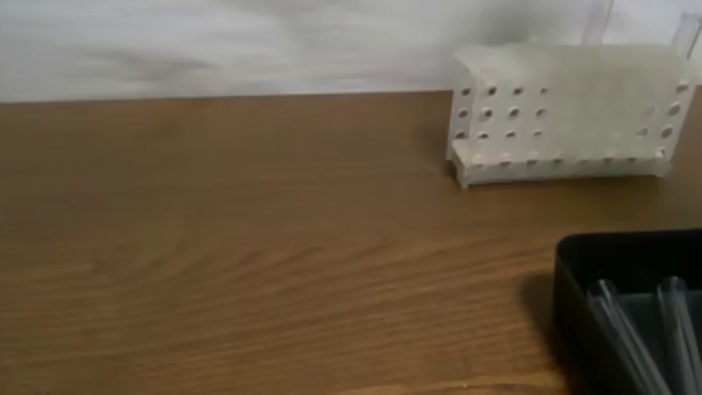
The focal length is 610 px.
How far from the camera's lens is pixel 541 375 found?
314 millimetres

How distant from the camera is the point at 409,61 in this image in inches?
24.56

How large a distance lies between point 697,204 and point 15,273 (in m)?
0.486

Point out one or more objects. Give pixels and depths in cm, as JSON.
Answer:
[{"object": "black tray", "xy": [612, 384], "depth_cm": 28.2}, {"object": "white rack", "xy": [574, 113], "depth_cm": 46.2}]

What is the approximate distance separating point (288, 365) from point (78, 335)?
11.8 centimetres

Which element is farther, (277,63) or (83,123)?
(277,63)

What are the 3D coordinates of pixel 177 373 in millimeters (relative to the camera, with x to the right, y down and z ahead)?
(-88, 90, 311)

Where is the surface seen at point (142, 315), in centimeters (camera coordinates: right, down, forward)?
(-11.9, 6.7, 34.7)

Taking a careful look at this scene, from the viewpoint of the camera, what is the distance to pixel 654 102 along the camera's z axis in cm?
46.6

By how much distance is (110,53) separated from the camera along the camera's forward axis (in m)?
0.583

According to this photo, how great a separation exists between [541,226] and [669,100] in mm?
150

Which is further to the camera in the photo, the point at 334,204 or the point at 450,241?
the point at 334,204

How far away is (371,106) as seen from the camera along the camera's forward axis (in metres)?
0.607

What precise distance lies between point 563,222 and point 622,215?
4.9 centimetres

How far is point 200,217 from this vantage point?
17.01 inches

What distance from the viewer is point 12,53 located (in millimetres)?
573

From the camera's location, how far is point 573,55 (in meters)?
0.470

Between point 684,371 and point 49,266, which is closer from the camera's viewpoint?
point 684,371
